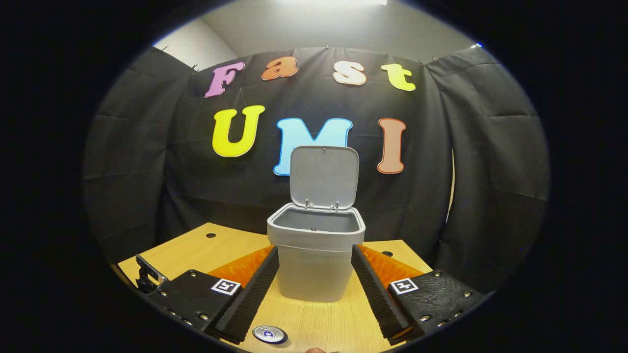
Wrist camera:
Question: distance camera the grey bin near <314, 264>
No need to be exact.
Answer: 26 centimeters.

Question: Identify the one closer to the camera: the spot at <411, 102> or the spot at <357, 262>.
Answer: The spot at <357, 262>.

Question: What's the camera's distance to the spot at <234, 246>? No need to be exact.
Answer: 59 centimeters.

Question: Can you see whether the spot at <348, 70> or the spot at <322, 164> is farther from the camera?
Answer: The spot at <348, 70>.

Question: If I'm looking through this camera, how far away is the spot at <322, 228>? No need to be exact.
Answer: 47 centimeters.

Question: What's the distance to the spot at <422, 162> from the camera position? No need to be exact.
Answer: 67 centimeters.

